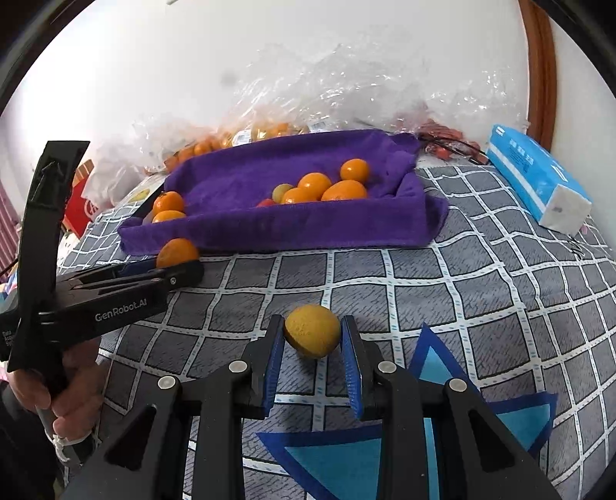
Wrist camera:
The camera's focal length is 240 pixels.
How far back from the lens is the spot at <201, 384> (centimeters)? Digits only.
7
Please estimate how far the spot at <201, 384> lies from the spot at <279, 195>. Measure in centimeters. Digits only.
19
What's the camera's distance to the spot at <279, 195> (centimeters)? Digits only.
22
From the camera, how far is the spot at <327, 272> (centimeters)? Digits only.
17
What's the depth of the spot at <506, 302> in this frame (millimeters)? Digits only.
113
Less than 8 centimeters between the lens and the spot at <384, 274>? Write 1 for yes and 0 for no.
0
